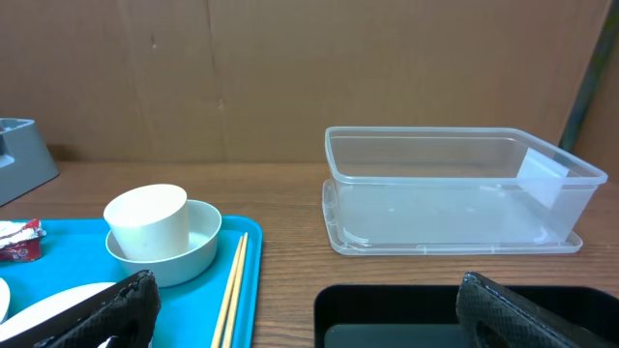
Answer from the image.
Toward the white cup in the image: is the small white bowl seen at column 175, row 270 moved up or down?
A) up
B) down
A
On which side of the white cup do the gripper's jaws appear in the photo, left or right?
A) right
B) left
A
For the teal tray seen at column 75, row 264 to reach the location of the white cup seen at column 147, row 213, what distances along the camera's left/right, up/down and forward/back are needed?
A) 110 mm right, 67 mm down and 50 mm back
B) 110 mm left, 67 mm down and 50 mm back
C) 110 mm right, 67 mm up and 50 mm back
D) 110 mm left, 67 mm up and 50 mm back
C
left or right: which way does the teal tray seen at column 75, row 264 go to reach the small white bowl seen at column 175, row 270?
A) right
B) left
A
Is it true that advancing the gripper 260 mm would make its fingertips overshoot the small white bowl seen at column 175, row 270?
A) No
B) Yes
B
